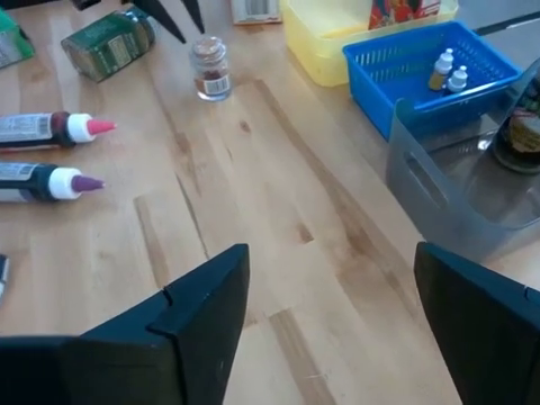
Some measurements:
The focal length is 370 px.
Does the jar located at column 209, row 56 measure less than 60 millimeters from side to side? Yes.
Need the jar located at column 209, row 56's length. In mm, please. Roughly is fine. 66
